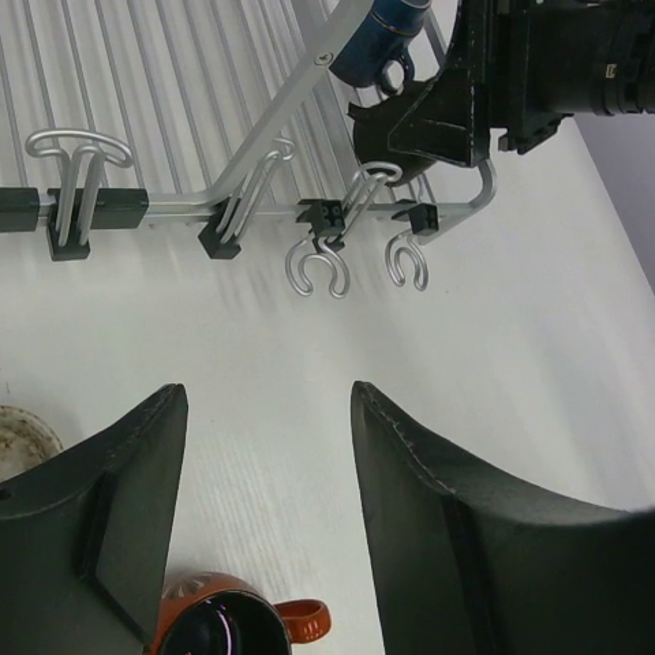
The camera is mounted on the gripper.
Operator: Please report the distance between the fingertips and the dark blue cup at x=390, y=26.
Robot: 37.1 centimetres, roughly.
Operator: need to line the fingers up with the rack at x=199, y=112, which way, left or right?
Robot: Hmm, left.
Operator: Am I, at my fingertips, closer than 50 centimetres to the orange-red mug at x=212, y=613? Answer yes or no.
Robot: Yes.
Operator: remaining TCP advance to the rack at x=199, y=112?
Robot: 33.4 centimetres ahead.
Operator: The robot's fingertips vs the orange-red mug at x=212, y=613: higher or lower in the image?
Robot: The robot's fingertips are higher in the image.
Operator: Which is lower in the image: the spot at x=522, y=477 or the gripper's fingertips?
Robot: The spot at x=522, y=477 is lower in the image.
